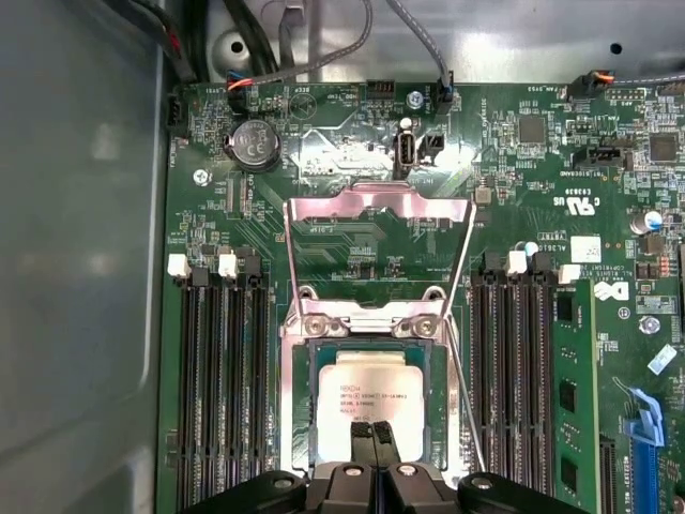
point (106, 35) distance from lens (mm):
145
point (223, 414) camera range (mm):
179
range to point (602, 100) (mm):
189
point (508, 151) z distance from camera (mm):
188
depth at point (602, 458) (mm):
168
point (625, 106) depth estimate (mm):
188
point (438, 239) distance to camera (mm):
185
